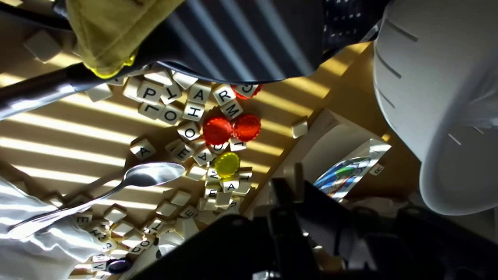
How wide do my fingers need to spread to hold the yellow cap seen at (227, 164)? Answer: Roughly 0.031 meters.
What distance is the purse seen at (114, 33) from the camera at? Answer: Close to 0.151 meters.
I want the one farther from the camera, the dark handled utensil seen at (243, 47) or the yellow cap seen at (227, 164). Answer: The yellow cap is more distant.
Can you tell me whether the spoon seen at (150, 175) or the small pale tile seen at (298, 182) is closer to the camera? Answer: The small pale tile, it seems.
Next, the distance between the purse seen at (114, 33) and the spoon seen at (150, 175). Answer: Around 0.203 meters, point to point.
